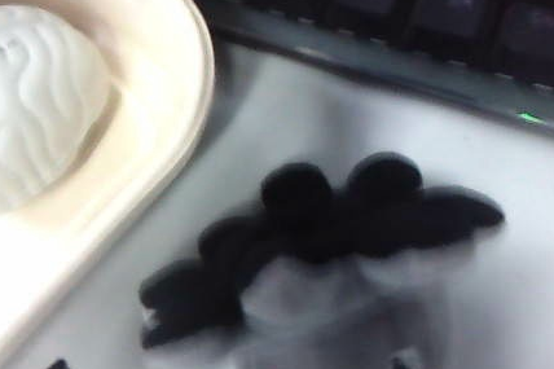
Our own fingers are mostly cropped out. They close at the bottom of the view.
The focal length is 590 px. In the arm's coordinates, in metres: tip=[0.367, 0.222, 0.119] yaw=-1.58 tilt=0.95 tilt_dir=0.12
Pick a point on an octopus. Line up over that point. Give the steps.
Octopus: at (317, 267)
Going straight down, the gripper lands at: (268, 367)
Gap right in the image ≈ 0.014 m
Gap up in the image ≈ 0.017 m
Image right, in the arm's axes = (cos(yaw), sin(yaw)) = (cos(-1.58), sin(-1.58)) = (-0.009, -1.000)
Image up, in the arm's axes = (-sin(yaw), cos(yaw)) = (1.000, -0.009)
Move = gap right · image right + gap up · image up = 0.014 · (-0.009, -1.000) + 0.017 · (1.000, -0.009) = (0.017, -0.014) m
Target = tip + move = (0.367, 0.222) + (0.017, -0.014) = (0.384, 0.208) m
Distance to move = √(0.017² + (-0.014)²) = 0.022 m
Lined up already (within 0.02 m)? 0.022 ≥ 0.02, so no
